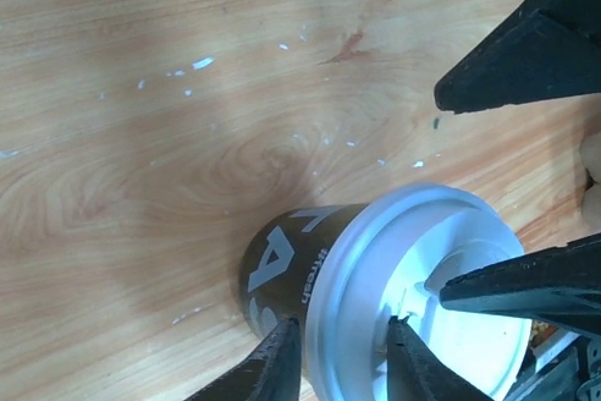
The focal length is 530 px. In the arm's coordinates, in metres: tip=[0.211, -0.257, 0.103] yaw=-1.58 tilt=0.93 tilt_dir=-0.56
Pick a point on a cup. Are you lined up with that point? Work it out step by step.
Cup: at (351, 265)
Where the gripper would land, going straight down: (342, 329)
Gap right in the picture ≈ 0.003 m
Gap up in the picture ≈ 0.018 m
Picture right, in the arm's axes = (cos(yaw), sin(yaw)) = (cos(-1.58), sin(-1.58)) = (-0.009, -1.000)
Picture up, in the arm's axes = (-sin(yaw), cos(yaw)) = (1.000, -0.009)
Move = gap right × picture right + gap up × picture up = 0.003 × (-0.009, -1.000) + 0.018 × (1.000, -0.009) = (0.018, -0.003) m
Goal = tip + move = (0.211, -0.257) + (0.018, -0.003) = (0.229, -0.260) m
Distance to move = √(0.018² + (-0.003)²) = 0.018 m
Lined up (within 0.02 m)? 0.018 < 0.02, so yes
